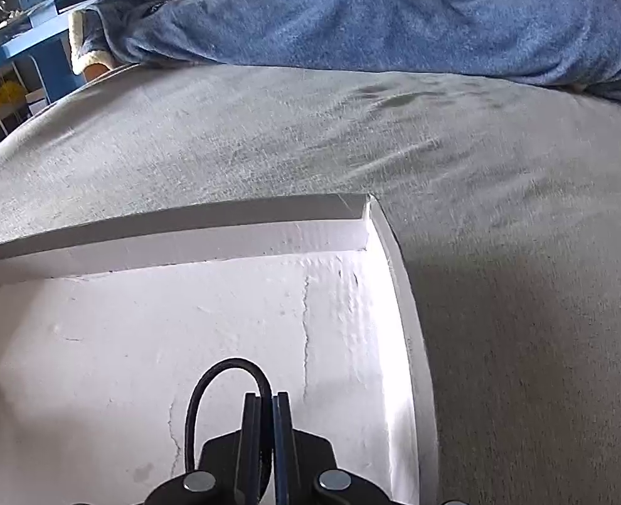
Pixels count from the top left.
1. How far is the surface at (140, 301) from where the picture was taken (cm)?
Roughly 19.8 cm.
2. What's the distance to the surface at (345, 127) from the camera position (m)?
That's 0.377 m.
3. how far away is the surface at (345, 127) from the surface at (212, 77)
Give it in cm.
Close to 41.3 cm.
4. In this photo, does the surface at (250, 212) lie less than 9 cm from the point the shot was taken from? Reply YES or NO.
NO
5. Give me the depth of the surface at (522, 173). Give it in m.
Around 0.301 m.
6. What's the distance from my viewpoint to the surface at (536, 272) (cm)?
It's roughly 20.2 cm from the lens.
